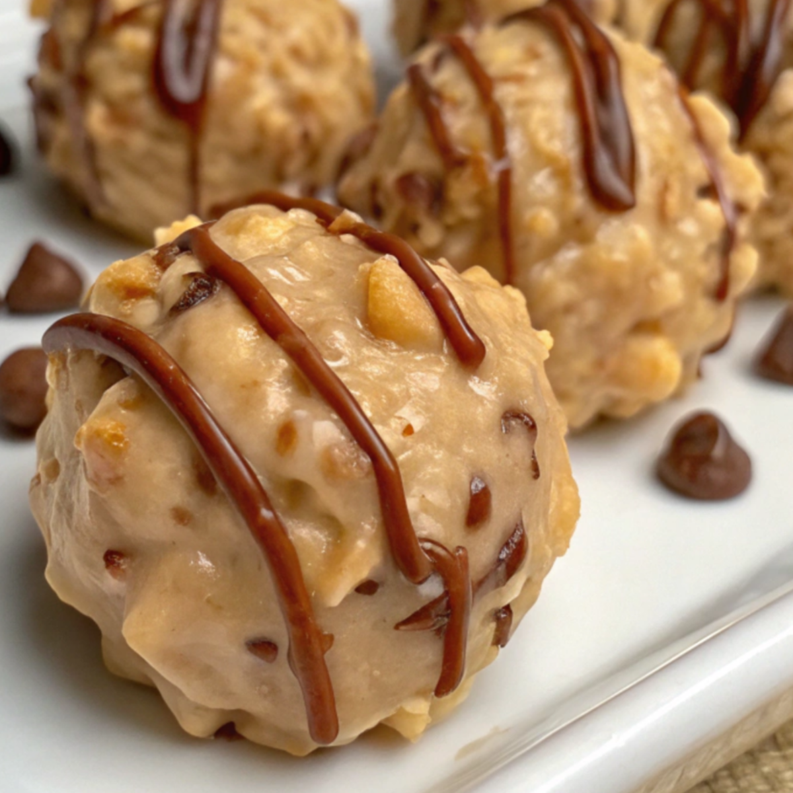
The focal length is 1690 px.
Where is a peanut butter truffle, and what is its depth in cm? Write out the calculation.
Location: (301, 476)
Edges: (114, 265), (475, 670)
Apparent size = √((475 − 114)² + (670 − 265)²) = 543 px
True size ≈ 3.7 cm
Distance from the camera = focal length × true size ÷ apparent size = 1690 × 3.7 ÷ 543 = 11.5 cm
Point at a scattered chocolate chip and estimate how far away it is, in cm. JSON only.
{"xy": [704, 460], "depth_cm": 14.8}
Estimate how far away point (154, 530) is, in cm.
11.4
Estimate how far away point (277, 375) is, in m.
0.113
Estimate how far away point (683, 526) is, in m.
0.147
